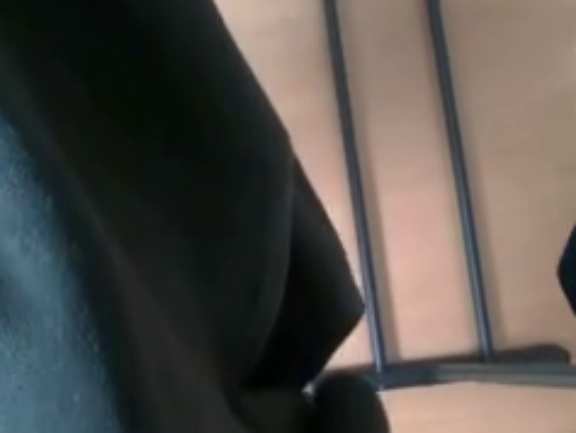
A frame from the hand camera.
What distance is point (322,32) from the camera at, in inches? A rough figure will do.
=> Roughly 51 inches from the viewpoint.
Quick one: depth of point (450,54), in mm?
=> 1314 millimetres, roughly.
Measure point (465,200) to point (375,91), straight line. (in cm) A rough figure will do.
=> Estimated: 23 centimetres.
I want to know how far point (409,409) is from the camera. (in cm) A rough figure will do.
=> I'd estimate 121 centimetres.
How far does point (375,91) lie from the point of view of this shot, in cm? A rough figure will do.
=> Roughly 129 centimetres from the viewpoint.
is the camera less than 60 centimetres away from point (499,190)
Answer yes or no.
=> No
